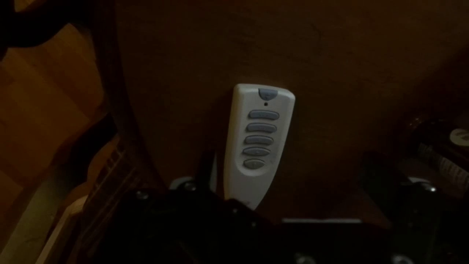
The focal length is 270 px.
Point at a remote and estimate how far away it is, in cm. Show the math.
Pixel: (261, 143)
Opposite edges: (227, 141), (282, 151)
Size in pixels = √((282 - 227)² + (151 - 141)²) = 56 px
True size ≈ 4.9 cm
Distance from the camera = focal length × true size / size in pixels = 270 × 4.9 / 56 = 23.6 cm
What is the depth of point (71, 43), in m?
0.907
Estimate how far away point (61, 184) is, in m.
0.291
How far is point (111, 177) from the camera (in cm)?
60.3
